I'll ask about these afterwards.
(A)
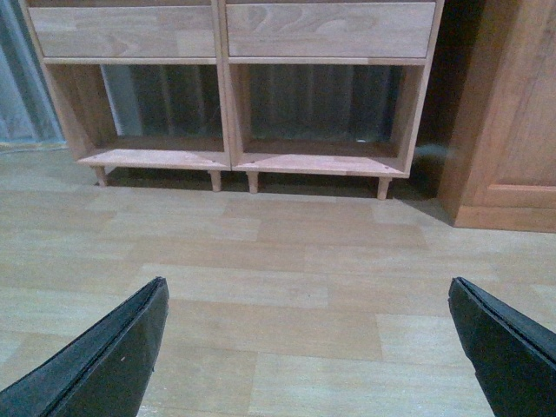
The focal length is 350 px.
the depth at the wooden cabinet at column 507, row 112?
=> 87.0 centimeters
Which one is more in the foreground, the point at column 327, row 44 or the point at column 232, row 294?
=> The point at column 232, row 294
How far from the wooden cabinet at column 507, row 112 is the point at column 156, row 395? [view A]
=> 102.0 centimeters
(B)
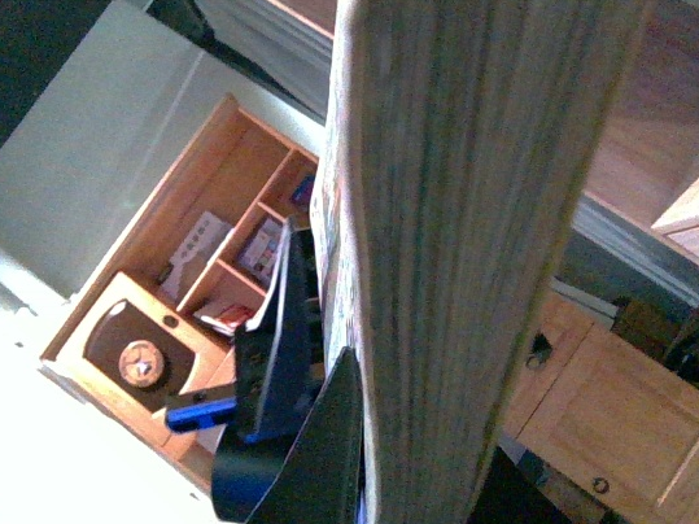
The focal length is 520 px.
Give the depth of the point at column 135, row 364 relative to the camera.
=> 179.7 centimeters
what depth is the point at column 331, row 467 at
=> 6.8 centimeters
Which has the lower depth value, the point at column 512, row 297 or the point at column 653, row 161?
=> The point at column 512, row 297
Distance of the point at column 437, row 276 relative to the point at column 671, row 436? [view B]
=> 162.1 centimeters
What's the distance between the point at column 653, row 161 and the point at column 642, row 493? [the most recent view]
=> 106.3 centimeters
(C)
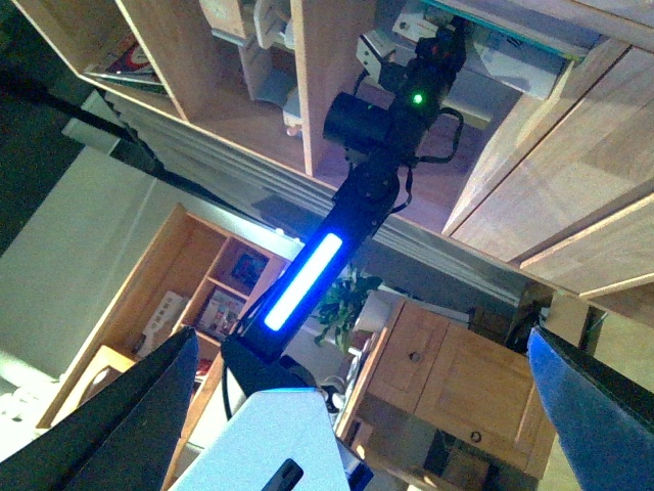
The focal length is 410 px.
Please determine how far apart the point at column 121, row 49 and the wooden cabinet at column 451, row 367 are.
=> 149.3 centimeters
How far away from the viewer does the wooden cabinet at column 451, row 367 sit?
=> 157.6 centimeters
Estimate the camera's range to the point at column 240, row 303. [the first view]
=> 79.6 centimeters
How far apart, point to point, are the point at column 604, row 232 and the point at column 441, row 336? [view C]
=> 107.2 centimeters
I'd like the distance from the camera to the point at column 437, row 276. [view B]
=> 6.1 centimeters
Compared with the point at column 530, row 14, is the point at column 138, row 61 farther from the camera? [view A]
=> Yes
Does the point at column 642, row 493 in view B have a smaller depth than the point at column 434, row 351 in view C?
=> Yes
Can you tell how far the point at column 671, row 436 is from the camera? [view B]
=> 137.5 centimeters
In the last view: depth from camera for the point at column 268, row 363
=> 37.7 centimeters
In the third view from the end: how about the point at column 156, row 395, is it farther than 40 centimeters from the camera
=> Yes
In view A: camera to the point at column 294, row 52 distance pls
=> 97.5 centimeters
